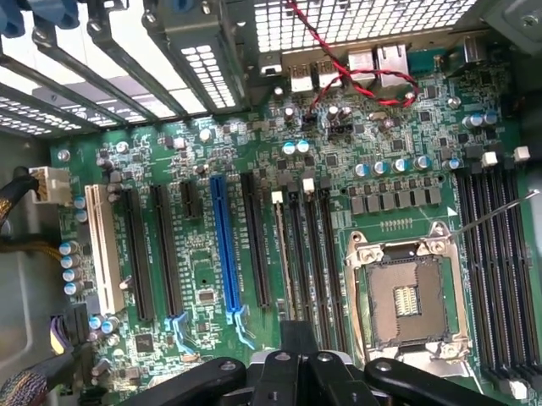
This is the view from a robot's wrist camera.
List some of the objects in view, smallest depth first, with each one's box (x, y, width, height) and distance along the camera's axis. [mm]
- silver capacitor: [326, 106, 13, 15], 215 mm
- white pci slot: [85, 184, 40, 131], 216 mm
- black expansion slot: [241, 173, 30, 135], 219 mm
- black ram slot: [501, 172, 41, 219], 219 mm
- black ram slot: [180, 180, 22, 39], 220 mm
- black ram slot: [288, 192, 25, 132], 221 mm
- black ram slot: [457, 173, 45, 212], 221 mm
- black ram slot: [319, 189, 29, 164], 222 mm
- black ram slot: [304, 193, 28, 155], 222 mm
- blue expansion slot: [210, 175, 32, 149], 222 mm
- black expansion slot: [457, 167, 85, 225], 223 mm
- green motherboard: [51, 50, 468, 354], 224 mm
- black expansion slot: [274, 197, 24, 123], 225 mm
- black expansion slot: [151, 185, 32, 131], 226 mm
- black expansion slot: [121, 189, 34, 132], 226 mm

